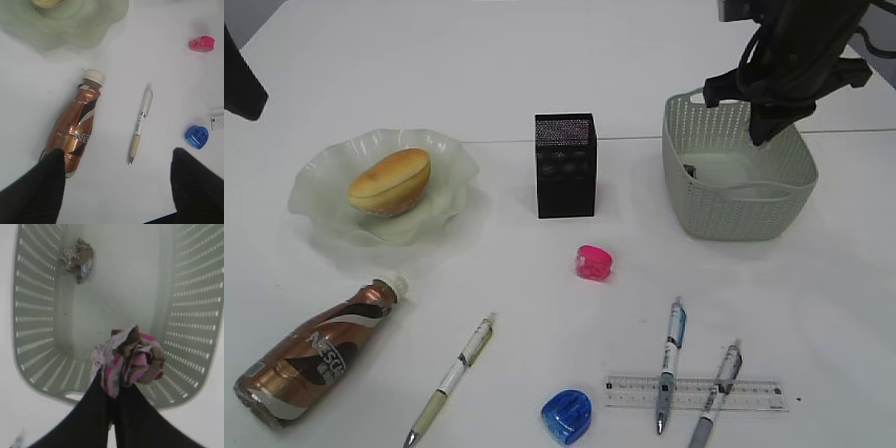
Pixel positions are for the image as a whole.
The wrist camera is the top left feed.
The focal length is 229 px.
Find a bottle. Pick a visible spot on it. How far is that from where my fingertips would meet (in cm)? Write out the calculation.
Where the fingertips would meet: pixel (118, 165), depth: about 12.0 cm
Bottle: pixel (73, 129), depth: about 32.7 cm
Ahead = object depth - fingertip depth = 32.7 - 12.0 = 20.7 cm
Right of the fingertips: about -6.0 cm
Down from the fingertips: about 0.3 cm
Total distance = sqrt(ahead^2 + right^2 + down^2) = sqrt(20.7^2 + (-6.0)^2 + 0.3^2) = 21.6 cm
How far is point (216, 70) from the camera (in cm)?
45.0
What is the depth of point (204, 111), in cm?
44.4
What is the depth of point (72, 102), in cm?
34.4
